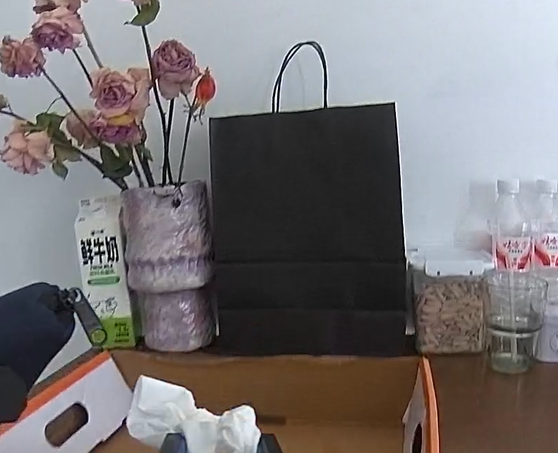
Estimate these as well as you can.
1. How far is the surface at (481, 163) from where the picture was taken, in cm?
Estimated at 72 centimeters.
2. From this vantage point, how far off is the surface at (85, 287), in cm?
Somewhere near 75 centimeters.
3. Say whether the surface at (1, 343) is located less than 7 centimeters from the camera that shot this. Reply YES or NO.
NO
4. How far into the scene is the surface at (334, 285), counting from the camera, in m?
Depth: 0.67 meters.
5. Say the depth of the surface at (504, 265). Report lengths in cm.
Its depth is about 67 centimeters.
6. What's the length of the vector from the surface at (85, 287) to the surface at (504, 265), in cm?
Around 61 centimeters, point to point.
